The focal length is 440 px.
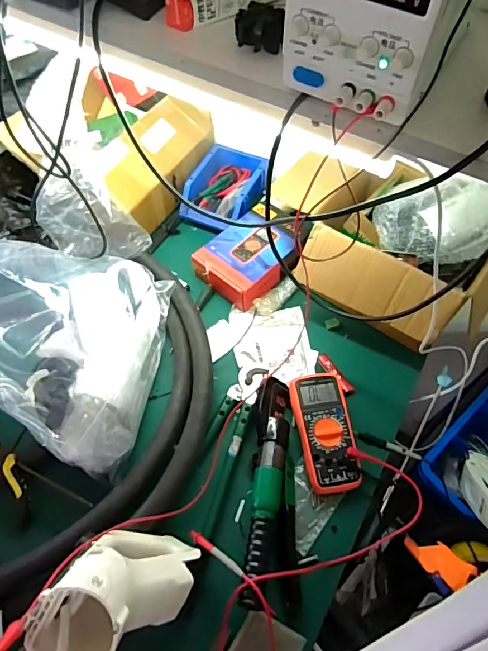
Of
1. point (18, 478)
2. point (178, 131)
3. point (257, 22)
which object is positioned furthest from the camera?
point (178, 131)

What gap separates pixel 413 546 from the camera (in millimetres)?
627

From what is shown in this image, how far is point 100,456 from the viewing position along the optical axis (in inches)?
23.85

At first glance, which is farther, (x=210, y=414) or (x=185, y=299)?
(x=185, y=299)

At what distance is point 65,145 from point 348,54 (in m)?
0.56

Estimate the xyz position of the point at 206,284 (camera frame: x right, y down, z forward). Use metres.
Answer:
(-0.070, -0.078, 0.828)

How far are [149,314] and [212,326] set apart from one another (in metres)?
0.11

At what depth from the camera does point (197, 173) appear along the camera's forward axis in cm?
89.1

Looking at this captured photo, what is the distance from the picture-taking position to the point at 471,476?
70.4cm

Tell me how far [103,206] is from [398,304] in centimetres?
50.1

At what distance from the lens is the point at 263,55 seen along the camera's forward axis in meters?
0.48

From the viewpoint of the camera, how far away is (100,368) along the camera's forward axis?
0.67 meters

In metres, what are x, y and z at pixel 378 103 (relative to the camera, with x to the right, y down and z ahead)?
(0.121, -0.200, 0.386)

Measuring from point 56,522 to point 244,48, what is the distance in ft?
2.16

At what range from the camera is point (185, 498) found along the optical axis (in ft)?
2.02

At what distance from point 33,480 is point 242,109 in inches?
29.94

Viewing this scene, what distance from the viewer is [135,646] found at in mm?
532

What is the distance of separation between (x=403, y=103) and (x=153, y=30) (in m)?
0.31

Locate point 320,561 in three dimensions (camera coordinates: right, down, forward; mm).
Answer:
(103, 315, 590)

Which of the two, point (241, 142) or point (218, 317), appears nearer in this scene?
point (218, 317)

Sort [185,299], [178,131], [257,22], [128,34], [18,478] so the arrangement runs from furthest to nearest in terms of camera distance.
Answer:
[178,131]
[185,299]
[18,478]
[128,34]
[257,22]

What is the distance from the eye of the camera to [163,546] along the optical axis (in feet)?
1.87

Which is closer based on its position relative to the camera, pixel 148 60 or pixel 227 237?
pixel 148 60
